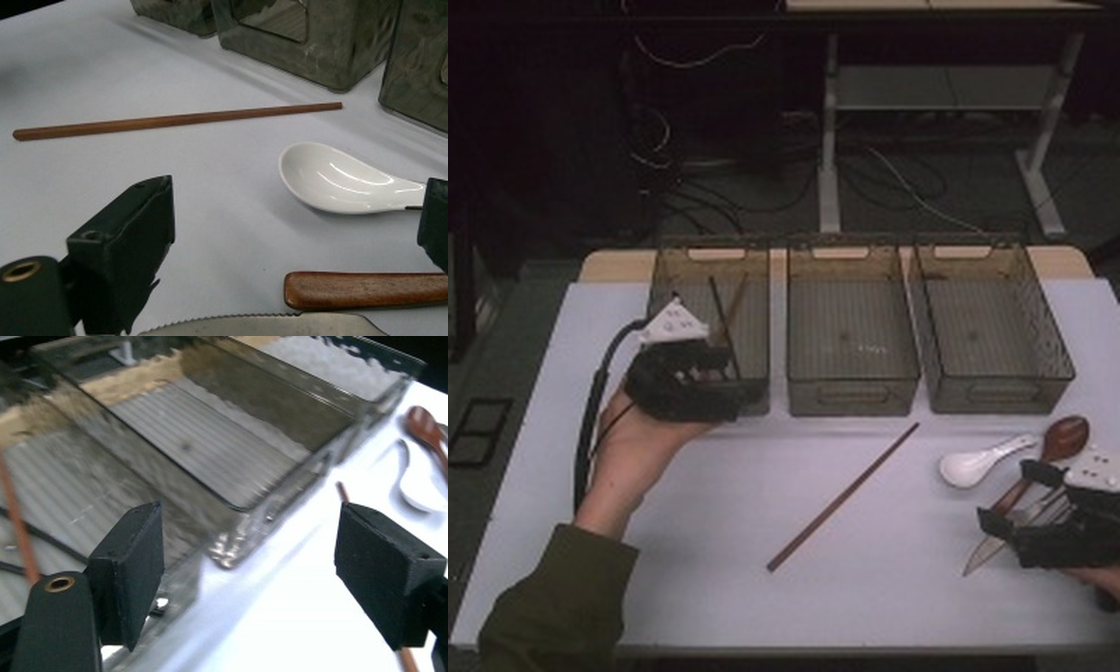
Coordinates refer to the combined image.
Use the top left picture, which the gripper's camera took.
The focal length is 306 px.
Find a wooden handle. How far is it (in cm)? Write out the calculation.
Pixel: (369, 289)
Endpoints: (371, 273), (371, 307)
Size in pixels = 307 - 273 = 34 px
Actual size ≈ 1.3 cm
Depth = focal length · actual size / size in pixels = 306 · 1.3 / 34 = 11.7 cm
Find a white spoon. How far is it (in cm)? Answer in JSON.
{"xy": [340, 180], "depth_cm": 16.6}
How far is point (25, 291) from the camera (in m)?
0.052
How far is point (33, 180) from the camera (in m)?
0.205
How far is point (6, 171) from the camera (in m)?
0.215
